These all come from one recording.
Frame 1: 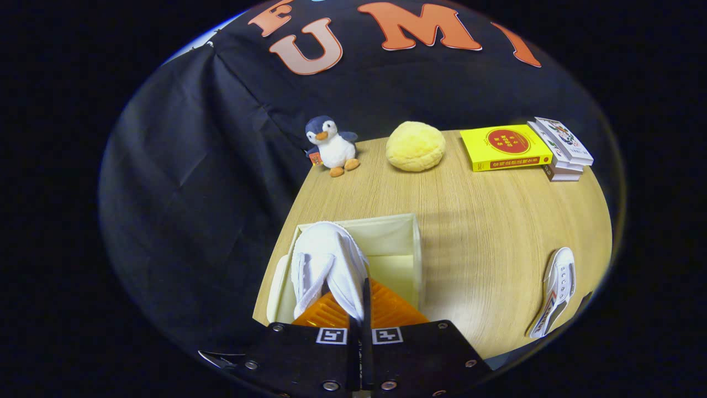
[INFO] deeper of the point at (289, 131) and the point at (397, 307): The point at (289, 131).
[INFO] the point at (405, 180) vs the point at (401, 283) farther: The point at (405, 180).
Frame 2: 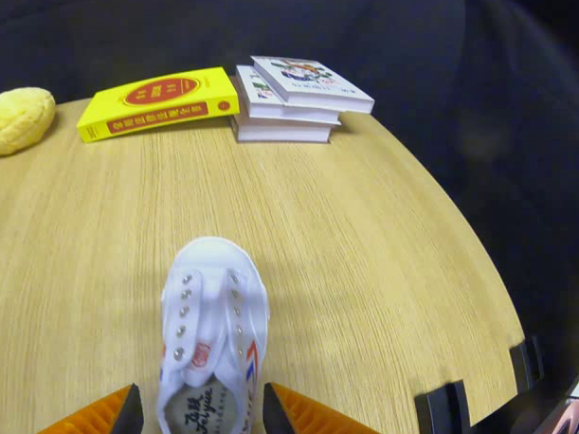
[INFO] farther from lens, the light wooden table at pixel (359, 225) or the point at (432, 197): The point at (432, 197).
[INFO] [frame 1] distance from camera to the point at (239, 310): 60.9 cm.
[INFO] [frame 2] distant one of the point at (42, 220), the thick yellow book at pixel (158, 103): The thick yellow book at pixel (158, 103).
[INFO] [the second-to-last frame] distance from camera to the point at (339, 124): 72.8 cm.
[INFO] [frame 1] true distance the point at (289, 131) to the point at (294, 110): 15.3 cm.
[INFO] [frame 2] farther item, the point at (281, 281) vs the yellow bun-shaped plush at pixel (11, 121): The yellow bun-shaped plush at pixel (11, 121).
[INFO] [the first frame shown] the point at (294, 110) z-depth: 71.2 cm.
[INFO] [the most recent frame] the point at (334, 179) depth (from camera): 41.2 cm.
